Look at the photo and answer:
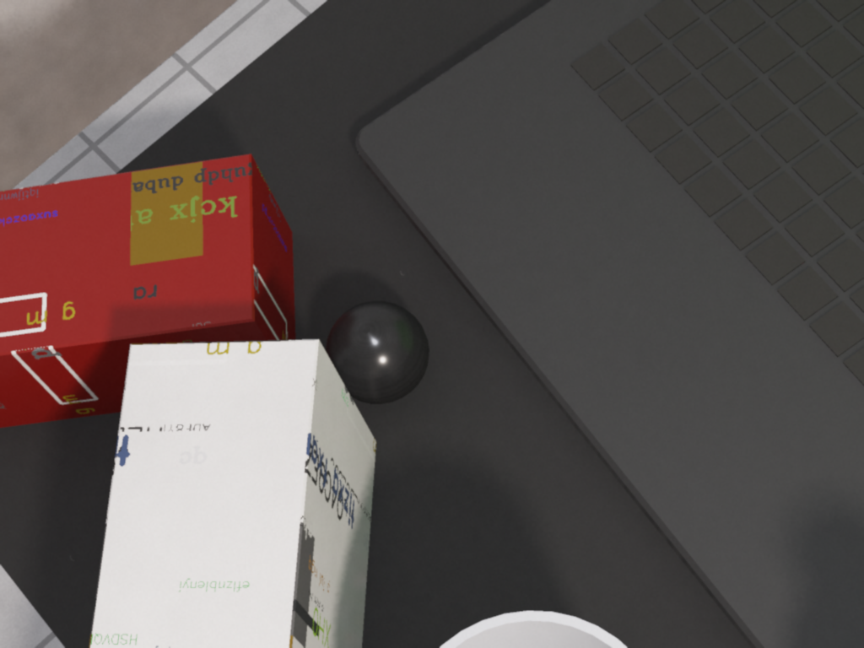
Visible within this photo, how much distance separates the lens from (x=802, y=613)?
1.967 ft

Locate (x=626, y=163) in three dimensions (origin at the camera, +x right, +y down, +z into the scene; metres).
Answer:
(0.078, -0.064, 0.687)

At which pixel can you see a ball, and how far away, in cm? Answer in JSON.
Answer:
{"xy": [378, 351], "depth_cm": 64.2}

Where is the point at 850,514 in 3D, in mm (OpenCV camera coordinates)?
(149, 68, 612)

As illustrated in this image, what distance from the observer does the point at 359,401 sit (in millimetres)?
662

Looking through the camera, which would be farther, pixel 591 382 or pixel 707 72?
pixel 707 72

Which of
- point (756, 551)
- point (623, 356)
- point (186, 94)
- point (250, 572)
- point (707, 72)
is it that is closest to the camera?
point (250, 572)

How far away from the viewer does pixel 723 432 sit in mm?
633

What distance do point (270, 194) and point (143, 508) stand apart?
0.164 meters

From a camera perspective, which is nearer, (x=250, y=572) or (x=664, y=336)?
(x=250, y=572)

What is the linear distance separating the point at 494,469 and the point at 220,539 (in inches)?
5.34

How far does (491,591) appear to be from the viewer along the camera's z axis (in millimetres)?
635

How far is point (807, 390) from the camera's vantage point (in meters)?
0.634

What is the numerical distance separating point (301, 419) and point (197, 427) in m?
0.036

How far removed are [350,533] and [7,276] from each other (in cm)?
16.4

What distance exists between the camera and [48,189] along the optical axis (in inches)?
26.19

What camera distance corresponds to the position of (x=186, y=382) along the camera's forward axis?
0.582 meters

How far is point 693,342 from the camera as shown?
0.650 metres
